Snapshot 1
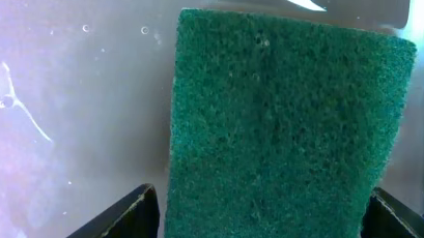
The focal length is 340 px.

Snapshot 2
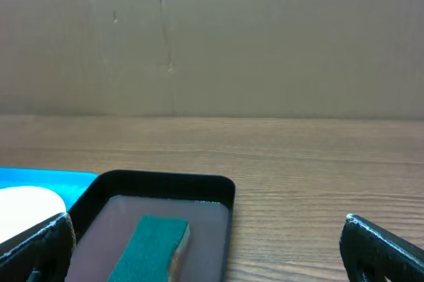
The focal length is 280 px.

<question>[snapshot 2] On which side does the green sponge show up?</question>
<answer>Left.</answer>
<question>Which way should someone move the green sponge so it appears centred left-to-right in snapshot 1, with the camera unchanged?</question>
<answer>Left.</answer>
